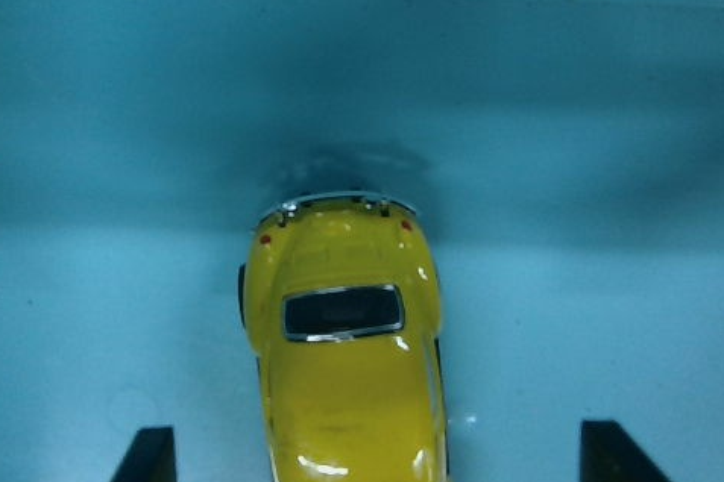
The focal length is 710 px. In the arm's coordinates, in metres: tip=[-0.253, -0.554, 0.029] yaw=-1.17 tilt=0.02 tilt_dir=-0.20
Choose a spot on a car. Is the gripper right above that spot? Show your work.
Car: pixel (337, 279)
Spot straight below the gripper: (373, 443)
Gap right in the picture: about -0.008 m
Gap up in the picture: about 0.038 m
Picture right, in the arm's axes = (cos(yaw), sin(yaw)) = (cos(-1.17), sin(-1.17)) = (0.390, -0.921)
Picture up, in the arm's axes = (-sin(yaw), cos(yaw)) = (0.921, 0.390)
Move = gap right * picture right + gap up * picture up = -0.008 * (0.390, -0.921) + 0.038 * (0.921, 0.390) = (0.032, 0.022) m
Goal = tip + move = (-0.253, -0.554) + (0.032, 0.022) = (-0.221, -0.532) m
Length of the move = sqrt(0.032^2 + 0.022^2) = 0.039 m
Lined up (within 0.02 m)? 0.039 >= 0.02, so no
